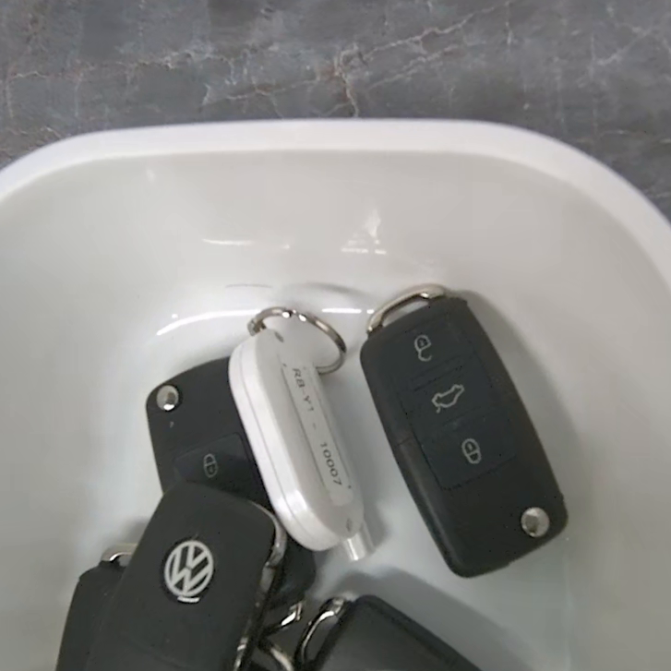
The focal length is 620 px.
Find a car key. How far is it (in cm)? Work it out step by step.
Location: (479, 476)
Endpoints: (395, 458), (519, 397)
Apparent size = sqrt((519 - 395)^2 + (458 - 397)^2) = 138 px
True size: about 3.4 cm
Distance from the camera = focal length * true size / apparent size = 620 * 3.4 / 138 = 15.3 cm
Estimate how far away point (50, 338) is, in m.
0.16
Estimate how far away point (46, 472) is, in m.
0.17
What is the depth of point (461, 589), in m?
0.16
